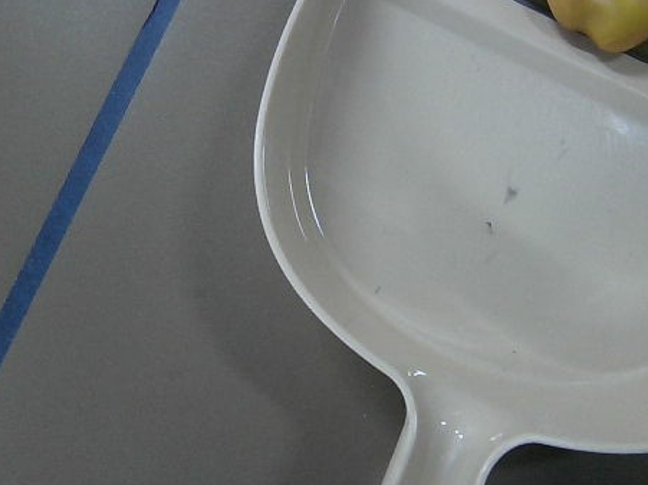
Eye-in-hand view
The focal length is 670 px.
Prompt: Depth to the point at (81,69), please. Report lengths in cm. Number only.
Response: 29.1

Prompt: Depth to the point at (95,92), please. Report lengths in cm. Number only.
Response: 29.0

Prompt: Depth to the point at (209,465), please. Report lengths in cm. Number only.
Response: 27.6

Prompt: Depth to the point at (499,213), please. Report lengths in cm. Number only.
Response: 27.8

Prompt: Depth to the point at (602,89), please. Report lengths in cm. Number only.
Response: 27.9

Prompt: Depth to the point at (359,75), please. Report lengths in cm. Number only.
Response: 28.5

